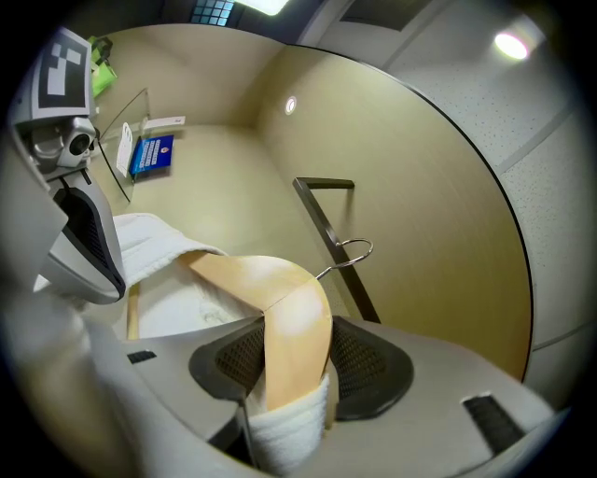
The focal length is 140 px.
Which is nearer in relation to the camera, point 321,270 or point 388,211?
point 388,211

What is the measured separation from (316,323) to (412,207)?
335 mm

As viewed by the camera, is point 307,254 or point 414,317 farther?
point 307,254

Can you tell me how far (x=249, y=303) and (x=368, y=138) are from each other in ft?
1.424

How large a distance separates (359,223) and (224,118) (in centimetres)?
99.1

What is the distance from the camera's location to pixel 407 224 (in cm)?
28.8

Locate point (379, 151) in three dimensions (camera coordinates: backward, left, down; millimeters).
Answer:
(-291, -200, -225)

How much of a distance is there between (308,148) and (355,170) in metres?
0.230

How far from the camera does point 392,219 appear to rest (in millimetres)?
316

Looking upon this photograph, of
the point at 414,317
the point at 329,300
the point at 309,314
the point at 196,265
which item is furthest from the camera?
the point at 329,300

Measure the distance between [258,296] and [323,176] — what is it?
464 mm

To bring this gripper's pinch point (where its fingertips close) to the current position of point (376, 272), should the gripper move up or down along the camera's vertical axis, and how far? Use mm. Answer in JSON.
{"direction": "down", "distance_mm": 39}

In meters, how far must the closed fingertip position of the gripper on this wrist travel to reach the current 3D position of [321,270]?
0.451

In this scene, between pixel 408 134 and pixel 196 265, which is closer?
pixel 196 265

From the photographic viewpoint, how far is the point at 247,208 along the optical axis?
51.7cm

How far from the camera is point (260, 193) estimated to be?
57.5 centimetres

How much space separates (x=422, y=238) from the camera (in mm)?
265

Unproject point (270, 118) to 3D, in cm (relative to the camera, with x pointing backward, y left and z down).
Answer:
(-61.1, 15.3, -66.5)

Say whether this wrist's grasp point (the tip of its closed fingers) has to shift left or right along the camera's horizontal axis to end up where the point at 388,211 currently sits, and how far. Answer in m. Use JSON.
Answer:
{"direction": "right", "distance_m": 0.232}

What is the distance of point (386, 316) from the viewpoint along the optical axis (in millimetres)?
376

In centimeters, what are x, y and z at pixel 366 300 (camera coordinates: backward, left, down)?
(-21.3, -11.2, 9.8)

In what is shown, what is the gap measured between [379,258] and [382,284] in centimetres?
8.2

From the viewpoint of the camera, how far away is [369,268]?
1.317ft

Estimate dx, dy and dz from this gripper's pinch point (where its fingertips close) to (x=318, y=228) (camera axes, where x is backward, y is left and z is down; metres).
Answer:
(-0.147, -0.042, -0.077)

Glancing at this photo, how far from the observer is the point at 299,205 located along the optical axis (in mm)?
607

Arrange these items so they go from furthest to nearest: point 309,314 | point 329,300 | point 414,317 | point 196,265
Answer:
point 329,300 > point 414,317 > point 196,265 > point 309,314

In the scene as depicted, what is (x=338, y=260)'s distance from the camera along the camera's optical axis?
9.10 inches
